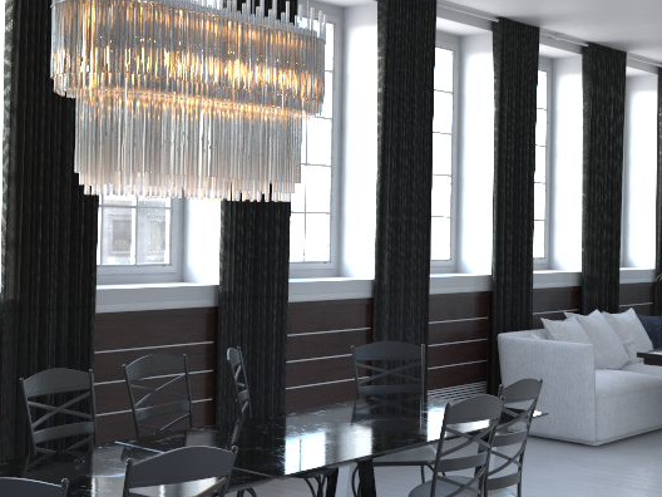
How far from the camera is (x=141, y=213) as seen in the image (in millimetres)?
6780

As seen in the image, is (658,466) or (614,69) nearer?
(658,466)

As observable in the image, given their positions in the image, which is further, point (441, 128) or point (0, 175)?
point (441, 128)

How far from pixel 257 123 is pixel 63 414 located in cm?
239

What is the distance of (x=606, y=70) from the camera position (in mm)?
10421

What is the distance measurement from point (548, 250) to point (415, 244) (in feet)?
8.83

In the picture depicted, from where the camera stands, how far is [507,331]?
30.1 feet

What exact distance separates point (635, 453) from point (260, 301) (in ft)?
10.0

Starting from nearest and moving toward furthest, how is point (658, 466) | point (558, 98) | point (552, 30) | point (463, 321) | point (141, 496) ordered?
1. point (141, 496)
2. point (658, 466)
3. point (463, 321)
4. point (552, 30)
5. point (558, 98)

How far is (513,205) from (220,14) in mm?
5622

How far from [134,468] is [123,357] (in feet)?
10.7

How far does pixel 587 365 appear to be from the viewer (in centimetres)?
820

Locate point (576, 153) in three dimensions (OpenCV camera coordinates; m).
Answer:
(2.27, -0.88, 10.37)

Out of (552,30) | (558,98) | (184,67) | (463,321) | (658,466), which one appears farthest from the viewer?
(558,98)

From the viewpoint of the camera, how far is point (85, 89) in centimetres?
380

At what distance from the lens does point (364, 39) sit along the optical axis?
8.04m

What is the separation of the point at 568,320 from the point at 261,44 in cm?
577

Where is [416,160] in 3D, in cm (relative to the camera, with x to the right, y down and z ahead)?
(63, -66, 823)

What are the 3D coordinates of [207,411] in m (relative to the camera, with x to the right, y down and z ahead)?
(-0.75, 0.99, 6.77)

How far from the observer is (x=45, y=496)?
9.23 ft

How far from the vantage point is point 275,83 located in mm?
4341

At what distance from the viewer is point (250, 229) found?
6918mm

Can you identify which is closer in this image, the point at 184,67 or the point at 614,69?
the point at 184,67
